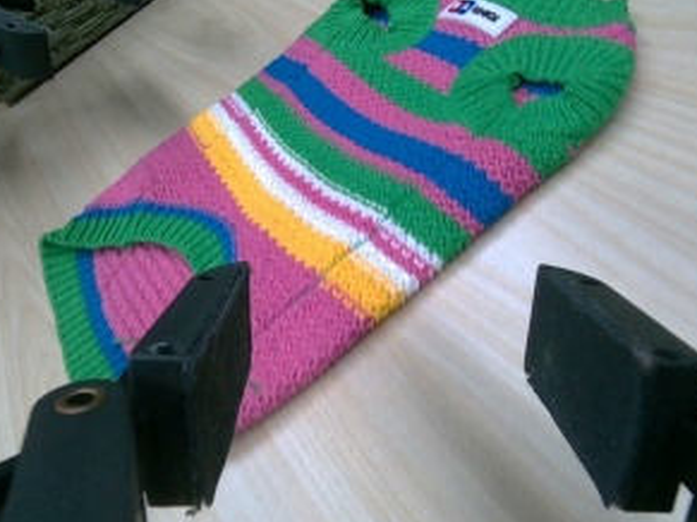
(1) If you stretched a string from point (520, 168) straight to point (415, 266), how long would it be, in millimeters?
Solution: 51
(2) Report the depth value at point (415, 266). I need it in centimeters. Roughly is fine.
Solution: 18
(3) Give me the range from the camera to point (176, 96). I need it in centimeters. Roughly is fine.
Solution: 31
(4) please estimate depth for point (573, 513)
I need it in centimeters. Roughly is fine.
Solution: 13
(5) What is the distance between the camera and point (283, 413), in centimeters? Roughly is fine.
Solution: 17
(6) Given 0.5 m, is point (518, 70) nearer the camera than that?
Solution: Yep
